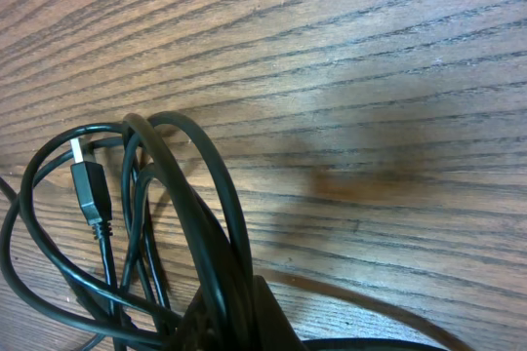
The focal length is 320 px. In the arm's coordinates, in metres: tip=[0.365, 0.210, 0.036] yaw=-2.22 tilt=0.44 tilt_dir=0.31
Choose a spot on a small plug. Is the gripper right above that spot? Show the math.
Small plug: at (88, 174)
Where the gripper would land: (282, 238)
Offset right in the picture ~ -0.087 m
Offset up in the picture ~ 0.024 m
Picture right, in the arm's axes = (cos(yaw), sin(yaw)) = (cos(-2.22), sin(-2.22)) = (-0.605, -0.797)
Picture up, in the arm's axes = (-sin(yaw), cos(yaw)) = (0.797, -0.605)
Move = offset right * picture right + offset up * picture up = -0.087 * (-0.605, -0.797) + 0.024 * (0.797, -0.605) = (0.072, 0.055) m
Goal = tip + move = (0.365, 0.210) + (0.072, 0.055) = (0.437, 0.265) m
Length of the move = sqrt(0.072**2 + 0.055**2) = 0.091 m
Lined up (within 0.02 m)? 0.091 >= 0.02, so no
